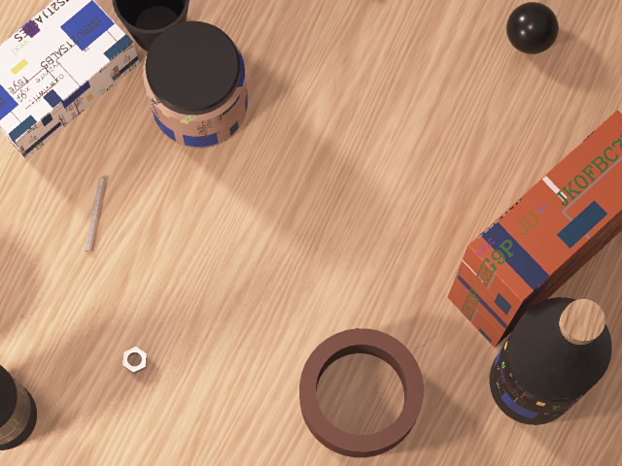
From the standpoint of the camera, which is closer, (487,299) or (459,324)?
(487,299)

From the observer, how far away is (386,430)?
1.56 meters

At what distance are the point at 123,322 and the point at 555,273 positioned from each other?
401 mm

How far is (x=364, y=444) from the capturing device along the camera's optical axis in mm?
1561

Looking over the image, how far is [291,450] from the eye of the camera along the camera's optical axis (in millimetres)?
1608

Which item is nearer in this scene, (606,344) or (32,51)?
(606,344)

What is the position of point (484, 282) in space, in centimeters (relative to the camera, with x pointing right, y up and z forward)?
(13.5, -3.8, 147.3)

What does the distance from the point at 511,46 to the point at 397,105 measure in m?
0.12

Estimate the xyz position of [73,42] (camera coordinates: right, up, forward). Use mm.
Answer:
(-204, 164, 1622)

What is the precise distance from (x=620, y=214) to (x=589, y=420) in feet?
0.78

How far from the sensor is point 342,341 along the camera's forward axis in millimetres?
1580

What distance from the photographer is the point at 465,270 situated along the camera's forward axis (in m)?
1.50

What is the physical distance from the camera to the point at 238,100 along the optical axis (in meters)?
1.59

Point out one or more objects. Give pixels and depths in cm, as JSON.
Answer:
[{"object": "box", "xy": [543, 236], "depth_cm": 142.9}, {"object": "nut", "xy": [129, 354], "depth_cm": 161.8}]

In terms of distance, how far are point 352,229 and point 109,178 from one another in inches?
8.58

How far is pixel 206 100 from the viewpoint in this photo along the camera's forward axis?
5.117 ft

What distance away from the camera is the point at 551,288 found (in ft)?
5.12

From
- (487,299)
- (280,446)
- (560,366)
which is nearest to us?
(560,366)
